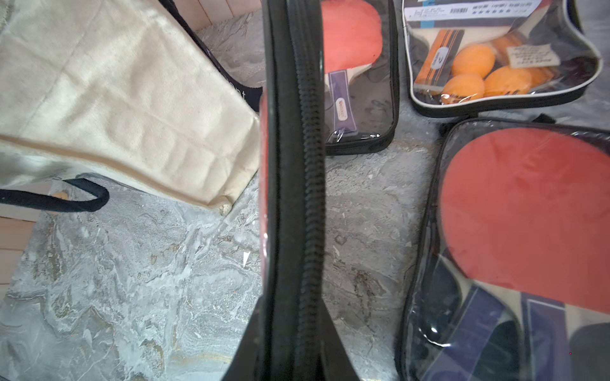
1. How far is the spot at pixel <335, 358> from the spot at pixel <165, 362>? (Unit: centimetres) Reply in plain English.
Measured point to point, the spot at pixel <335, 358> and the spot at pixel <165, 362> are 34.7 centimetres apart.
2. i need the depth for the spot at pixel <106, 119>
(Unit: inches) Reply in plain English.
The spot at pixel <106, 119> lies at roughly 6.9 inches from the camera.
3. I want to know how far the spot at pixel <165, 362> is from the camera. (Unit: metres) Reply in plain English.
Relative to the camera, the spot at pixel <165, 362> sits at a depth of 0.292 metres.
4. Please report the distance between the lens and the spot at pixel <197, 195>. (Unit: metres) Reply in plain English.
The spot at pixel <197, 195> has a depth from the camera of 0.282 metres.
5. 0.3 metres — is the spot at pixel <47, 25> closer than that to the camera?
yes
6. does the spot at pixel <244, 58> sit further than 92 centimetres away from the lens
no
